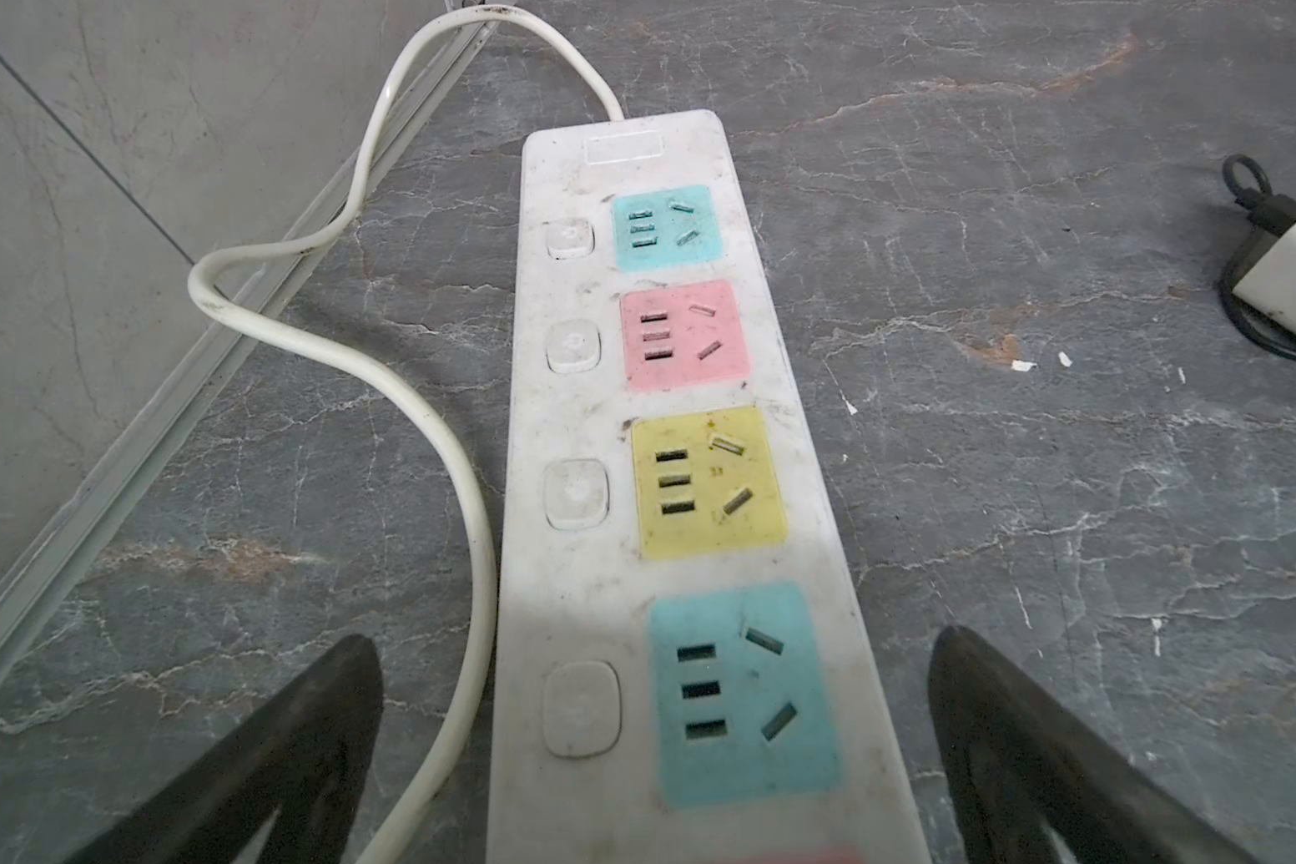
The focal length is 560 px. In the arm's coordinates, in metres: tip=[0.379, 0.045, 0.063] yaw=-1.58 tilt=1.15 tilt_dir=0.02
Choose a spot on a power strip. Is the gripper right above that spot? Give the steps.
Power strip: pixel (697, 752)
Going straight down, the gripper lands at: (661, 709)
Gap right in the image ~ 0.008 m
Gap up in the image ~ -0.007 m
Image right, in the arm's axes = (cos(yaw), sin(yaw)) = (cos(-1.58), sin(-1.58)) = (-0.009, -1.000)
Image up, in the arm's axes = (-sin(yaw), cos(yaw)) = (1.000, -0.009)
Move = gap right * image right + gap up * image up = 0.008 * (-0.009, -1.000) + (-0.007) * (1.000, -0.009) = (-0.007, -0.008) m
Goal = tip + move = (0.379, 0.045) + (-0.007, -0.008) = (0.372, 0.037) m
Length of the move = sqrt((-0.007)**2 + (-0.008)**2) = 0.011 m
Lined up (within 0.02 m)? 0.011 < 0.02, so yes
